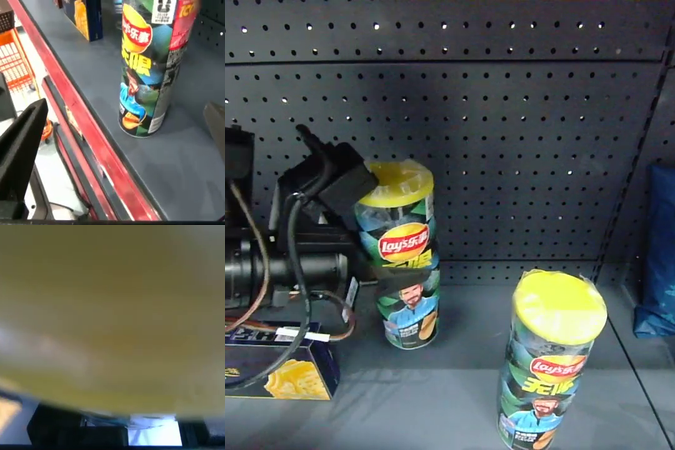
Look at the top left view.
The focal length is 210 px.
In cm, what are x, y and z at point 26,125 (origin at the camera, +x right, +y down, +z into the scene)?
(-4.1, 0.6, 9.6)

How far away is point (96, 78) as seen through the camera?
0.360 meters

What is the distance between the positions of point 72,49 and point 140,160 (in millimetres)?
265

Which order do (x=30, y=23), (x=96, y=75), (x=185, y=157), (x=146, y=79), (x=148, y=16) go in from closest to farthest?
(x=148, y=16)
(x=146, y=79)
(x=185, y=157)
(x=96, y=75)
(x=30, y=23)

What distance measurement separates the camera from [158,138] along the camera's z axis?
0.975 ft

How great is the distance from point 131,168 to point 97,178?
446 millimetres

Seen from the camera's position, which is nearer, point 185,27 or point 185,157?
point 185,27

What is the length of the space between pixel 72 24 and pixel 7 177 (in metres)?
0.470

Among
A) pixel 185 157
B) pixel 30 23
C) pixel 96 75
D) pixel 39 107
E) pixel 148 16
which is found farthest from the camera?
pixel 30 23

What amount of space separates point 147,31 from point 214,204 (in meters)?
0.211

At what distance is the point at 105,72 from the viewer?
1.209 feet

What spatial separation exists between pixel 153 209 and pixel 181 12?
0.207 metres

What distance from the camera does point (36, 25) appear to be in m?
0.493

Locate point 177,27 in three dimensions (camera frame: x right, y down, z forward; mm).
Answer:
(51, -66, 160)

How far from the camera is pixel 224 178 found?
25.9cm

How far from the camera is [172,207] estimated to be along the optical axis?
0.239 metres

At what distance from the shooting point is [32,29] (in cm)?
50.0

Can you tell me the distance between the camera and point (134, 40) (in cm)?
17.8

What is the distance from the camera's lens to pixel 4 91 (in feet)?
1.701

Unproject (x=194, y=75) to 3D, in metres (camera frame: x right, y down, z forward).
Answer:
(0.152, -0.069, 0.380)

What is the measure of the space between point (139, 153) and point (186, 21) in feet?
0.588

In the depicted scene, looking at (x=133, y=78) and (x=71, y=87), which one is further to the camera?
(x=71, y=87)

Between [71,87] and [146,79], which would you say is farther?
[71,87]
